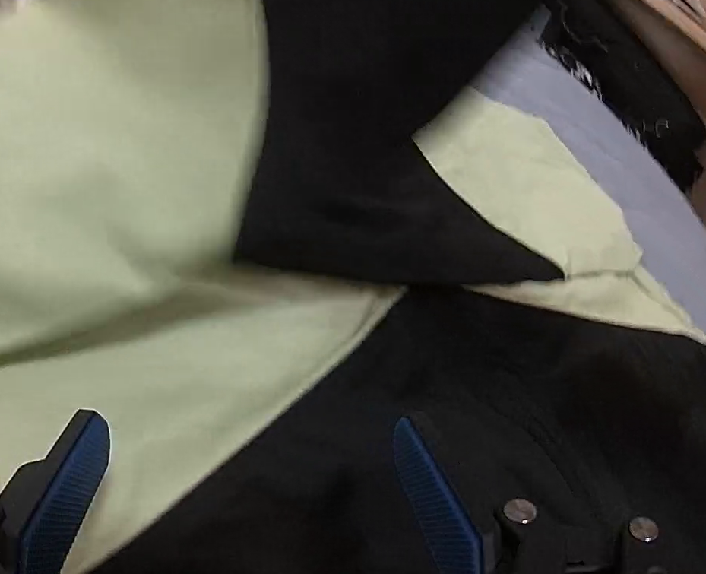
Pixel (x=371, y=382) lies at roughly 21 centimeters from the camera.
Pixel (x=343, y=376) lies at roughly 21 centimeters from the camera.
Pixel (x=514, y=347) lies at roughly 26 centimeters from the camera.
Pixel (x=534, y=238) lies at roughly 35 centimeters from the camera.
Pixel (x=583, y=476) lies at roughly 22 centimeters from the camera.
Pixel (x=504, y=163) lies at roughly 42 centimeters from the camera.
